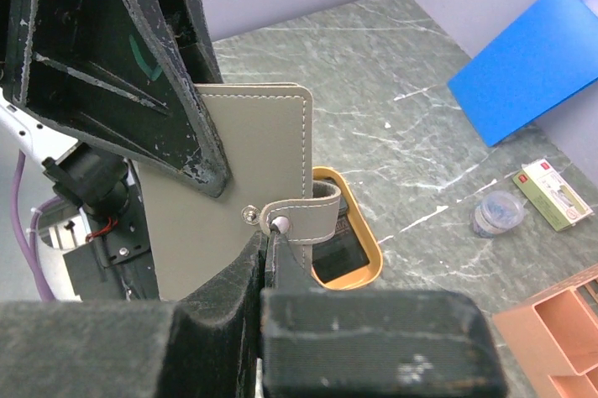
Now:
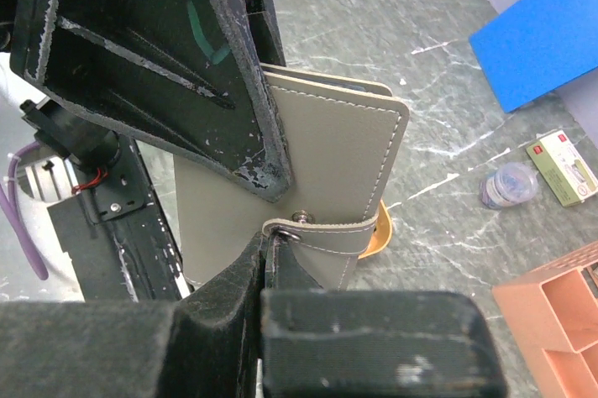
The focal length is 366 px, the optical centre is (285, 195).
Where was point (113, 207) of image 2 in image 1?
[122, 252]
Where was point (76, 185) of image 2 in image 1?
[89, 233]
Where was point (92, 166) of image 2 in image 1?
[104, 215]
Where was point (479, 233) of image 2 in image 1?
[474, 261]
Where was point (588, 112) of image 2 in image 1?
[570, 141]
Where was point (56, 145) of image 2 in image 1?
[70, 195]
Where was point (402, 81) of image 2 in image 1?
[387, 125]
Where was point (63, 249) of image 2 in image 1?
[75, 293]
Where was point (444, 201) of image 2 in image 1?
[436, 232]
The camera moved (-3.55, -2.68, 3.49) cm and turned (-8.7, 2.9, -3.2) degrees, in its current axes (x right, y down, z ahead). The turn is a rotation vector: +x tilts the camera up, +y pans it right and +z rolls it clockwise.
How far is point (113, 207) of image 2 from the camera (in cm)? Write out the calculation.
Same point in image 1: (122, 252)
Lens distortion: small
Without the rotation = (122, 252) rotated by (8.7, -2.9, 3.2) degrees = (100, 187)
Shift in y = 187 - 207 = -20 px
Pixels from centre = 187 - 195 = -8 px
Depth = (focal length * move down - pixels from centre * move ahead) / shift = (366 * (-2.68) - (-8) * 3.49) / (-20) = (-980.88 - (-27.92)) / (-20) = -952.96 / (-20) = 47.6 cm
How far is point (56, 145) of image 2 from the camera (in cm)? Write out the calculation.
Same point in image 1: (70, 195)
Lens distortion: small
Without the rotation = (70, 195) rotated by (8.7, -2.9, 3.2) degrees = (43, 125)
Shift in y = 125 - 145 = -20 px
Pixels from centre = 125 - 195 = -70 px
Depth = (focal length * move down - pixels from centre * move ahead) / shift = (366 * (-2.68) - (-70) * 3.49) / (-20) = (-980.88 - (-244.3)) / (-20) = -736.58 / (-20) = 36.8 cm
